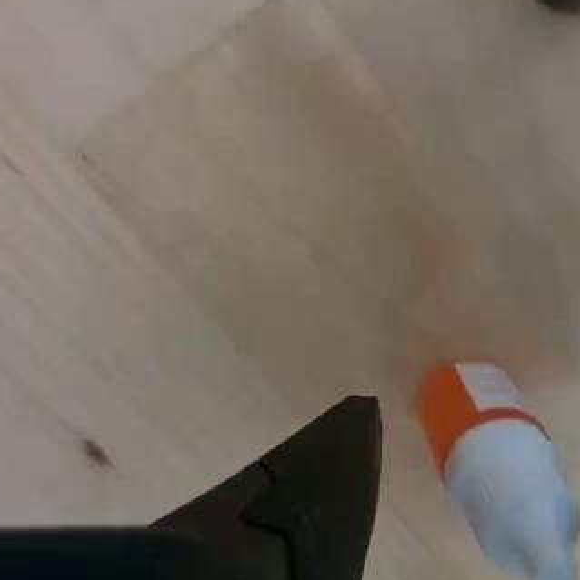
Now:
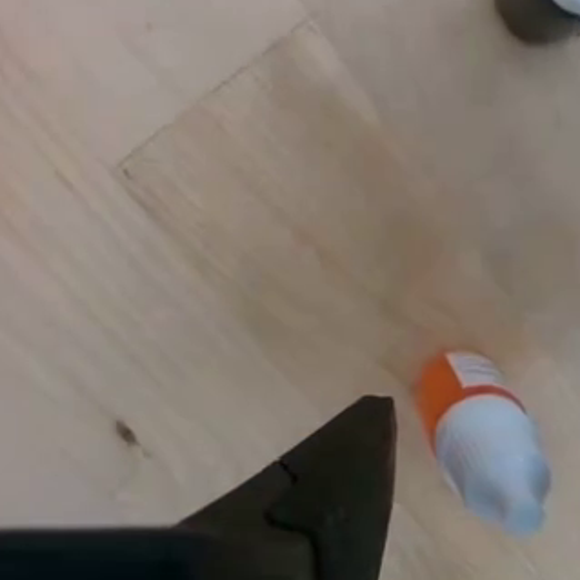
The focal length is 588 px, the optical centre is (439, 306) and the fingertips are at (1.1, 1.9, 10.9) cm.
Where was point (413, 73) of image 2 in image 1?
[421, 43]
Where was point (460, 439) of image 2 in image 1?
[477, 473]
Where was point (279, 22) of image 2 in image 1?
out of view
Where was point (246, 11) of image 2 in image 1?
out of view
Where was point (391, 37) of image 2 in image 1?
out of view
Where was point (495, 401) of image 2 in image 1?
[515, 427]
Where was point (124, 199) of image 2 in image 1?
[81, 186]
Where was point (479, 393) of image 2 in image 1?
[497, 418]
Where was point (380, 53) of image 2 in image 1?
[383, 18]
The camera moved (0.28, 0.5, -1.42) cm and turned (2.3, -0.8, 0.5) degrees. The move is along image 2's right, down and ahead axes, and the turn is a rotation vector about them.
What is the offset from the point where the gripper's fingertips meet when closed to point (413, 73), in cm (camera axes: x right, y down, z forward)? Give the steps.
In image 1: (421, 43)
Lens distortion: small
With the camera's turn undone = (421, 43) rotated by (-2.3, 0.8, -0.5) degrees = (427, 71)
Parallax in x = 427 - 413 = 14 px
Pixels from centre = 427 - 439 = -12 px
Depth = (focal length × move right - pixels from centre × move ahead) / parallax = (588 × 0.28 - (-12) × (-1.42)) / 14 = (164.64 - 17.04) / 14 = 147.6 / 14 = 10.5 cm
Right of the camera = (x - centre x) × depth / focal length = (413 - 439) × 10.5 / 588 = -0.5 cm
Down from the camera = (y - centre y) × depth / focal length = (73 - 306) × 10.5 / 588 = -4.2 cm
Offset = (right, down, depth) - fingertips = (-0.5, -4.2, 10.5) - (1.1, 1.9, 10.9) = (-1.6, -6.1, -0.4) cm
Would the fingertips close on that exact spot? no
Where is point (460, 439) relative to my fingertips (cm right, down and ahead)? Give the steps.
In image 1: (477, 473)
Lens distortion: small
With the camera's turn undone = (477, 473) rotated by (-2.3, 0.8, -0.5) degrees = (487, 499)
Parallax in y = 499 - 439 = 60 px
Pixels from centre = 499 - 306 = 193 px
Depth = (focal length × move down - pixels from centre × move ahead) / parallax = (588 × 0.5 - 193 × (-1.42)) / 60 = (294 - (-274.06)) / 60 = 568.06 / 60 = 9.5 cm
Right of the camera = (x - centre x) × depth / focal length = (460 - 439) × 9.5 / 588 = 0.3 cm
Down from the camera = (y - centre y) × depth / focal length = (439 - 306) × 9.5 / 588 = 2.1 cm
Offset = (right, down, depth) - fingertips = (0.3, 2.1, 9.5) - (1.1, 1.9, 10.9) = (-0.8, 0.2, -1.4) cm
Would the fingertips close on that exact spot? yes
